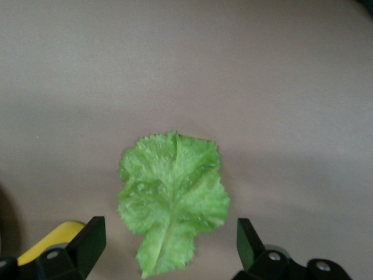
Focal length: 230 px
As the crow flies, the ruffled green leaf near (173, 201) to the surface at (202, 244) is 6.6cm.
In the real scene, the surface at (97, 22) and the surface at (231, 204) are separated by 24.1cm, point to point.
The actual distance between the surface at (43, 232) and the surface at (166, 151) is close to 17.8cm.
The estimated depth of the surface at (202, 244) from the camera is 25.6cm.
